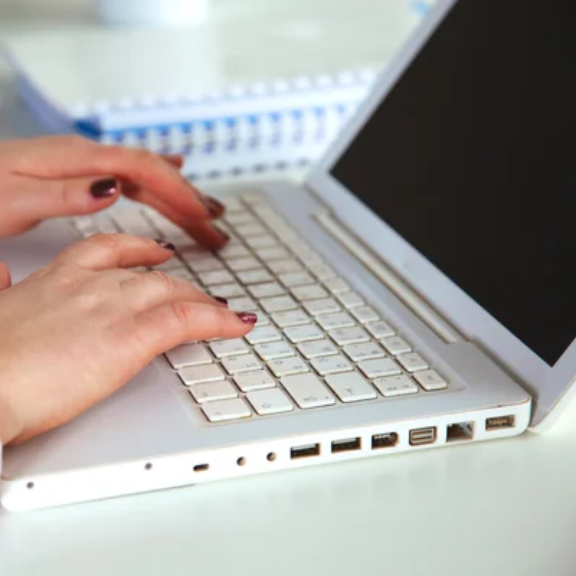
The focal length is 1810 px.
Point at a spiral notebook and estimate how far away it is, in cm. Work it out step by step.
Location: (205, 87)
Edge pixels: (18, 87), (372, 81)
Apparent span = sqrt((372 - 18)**2 + (87 - 81)**2) = 354 px
Physical span ~ 22.0 cm
Distance = focal length * physical span / apparent span = 1810 * 22.0 / 354 = 112.5 cm
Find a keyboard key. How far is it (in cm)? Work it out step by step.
Location: (307, 390)
Edge pixels: (281, 379), (336, 402)
Apparent span = sqrt((336 - 281)**2 + (402 - 379)**2) = 60 px
Physical span ~ 2.7 cm
Distance = focal length * physical span / apparent span = 1810 * 2.7 / 60 = 81.5 cm
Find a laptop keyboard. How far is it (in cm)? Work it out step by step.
Location: (287, 329)
Edge pixels: (85, 216), (442, 389)
Apparent span = sqrt((442 - 85)**2 + (389 - 216)**2) = 397 px
Physical span ~ 19.1 cm
Distance = focal length * physical span / apparent span = 1810 * 19.1 / 397 = 87.1 cm
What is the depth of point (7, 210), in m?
0.961
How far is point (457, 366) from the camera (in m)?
0.851
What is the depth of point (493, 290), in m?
0.875
